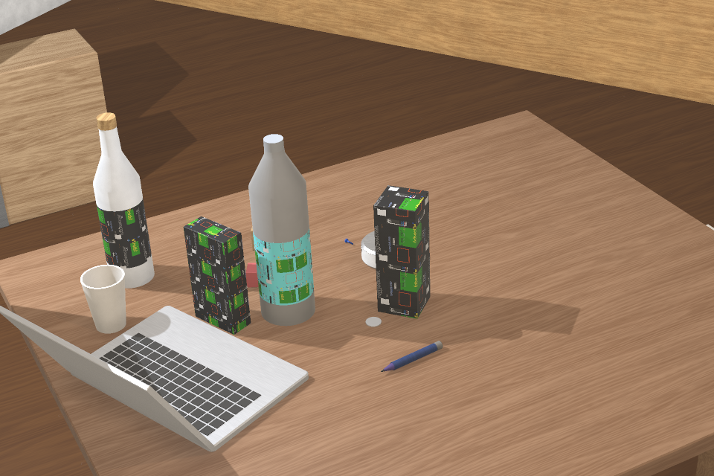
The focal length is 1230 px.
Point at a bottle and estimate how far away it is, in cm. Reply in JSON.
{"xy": [121, 208], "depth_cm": 199.5}
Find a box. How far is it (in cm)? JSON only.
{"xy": [217, 274], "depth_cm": 190.3}
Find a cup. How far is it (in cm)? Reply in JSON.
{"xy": [105, 297], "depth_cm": 192.0}
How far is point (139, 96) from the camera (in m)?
4.646
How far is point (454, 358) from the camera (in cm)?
187.2
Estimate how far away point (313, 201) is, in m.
2.296
